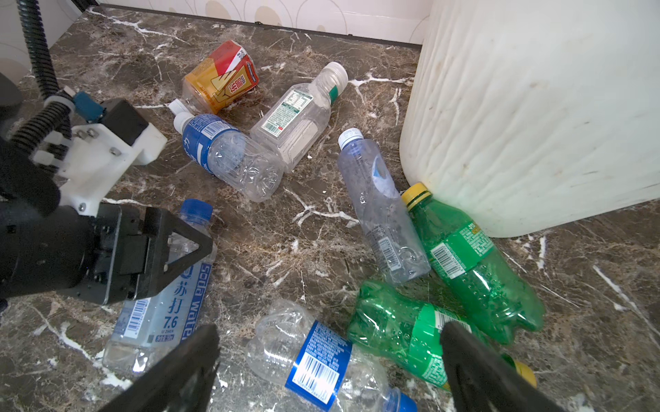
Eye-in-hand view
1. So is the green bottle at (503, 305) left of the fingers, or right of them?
Right.
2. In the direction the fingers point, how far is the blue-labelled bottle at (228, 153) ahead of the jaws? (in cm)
Approx. 20.5 cm.
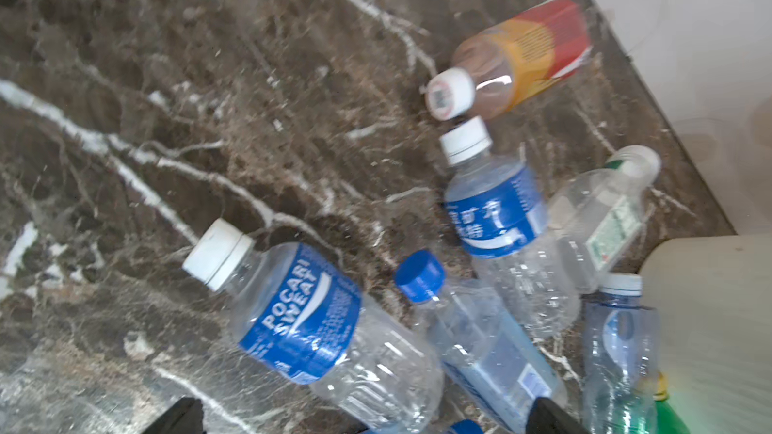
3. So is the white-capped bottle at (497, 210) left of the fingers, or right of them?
Right.
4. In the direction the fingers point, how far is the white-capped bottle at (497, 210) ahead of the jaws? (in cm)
Approx. 13.9 cm.
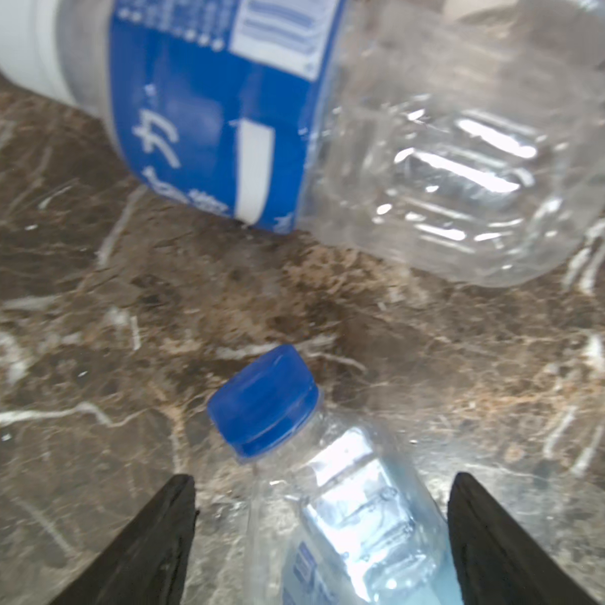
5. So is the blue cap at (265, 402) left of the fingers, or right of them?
Left.
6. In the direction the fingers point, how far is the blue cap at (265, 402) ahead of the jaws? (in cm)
Approx. 1.1 cm.
